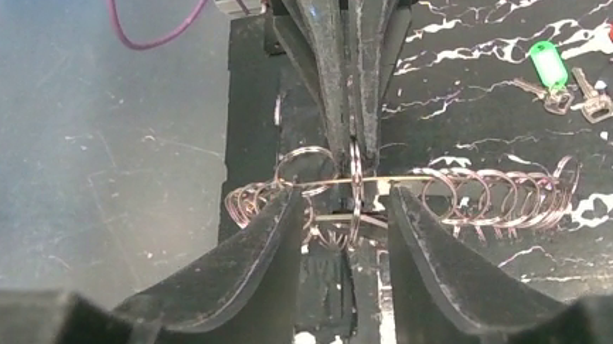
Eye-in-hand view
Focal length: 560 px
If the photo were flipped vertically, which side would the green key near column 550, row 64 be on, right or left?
Right.
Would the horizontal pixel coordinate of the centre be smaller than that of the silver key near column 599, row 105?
Yes.
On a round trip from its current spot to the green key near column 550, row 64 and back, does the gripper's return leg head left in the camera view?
Yes.
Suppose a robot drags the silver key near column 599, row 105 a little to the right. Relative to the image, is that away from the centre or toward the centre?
Away from the centre.
